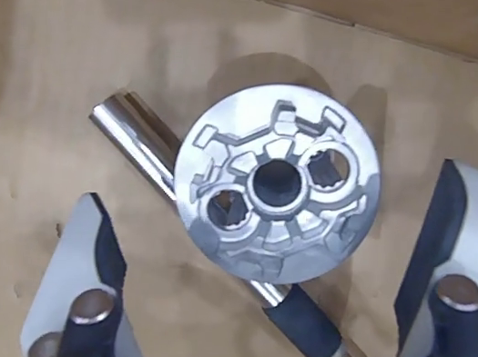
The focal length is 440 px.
Question: Looking from the camera, should the label 'the metal rod near column 147, row 143 is on the right of the silver metal disc near column 277, row 173' be rejected? Return JSON.
Answer: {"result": "yes"}

Question: To reach the metal rod near column 147, row 143 starting at the silver metal disc near column 277, row 173, which would be the wrong way to move in the image, left or right? Return JSON.
Answer: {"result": "right"}

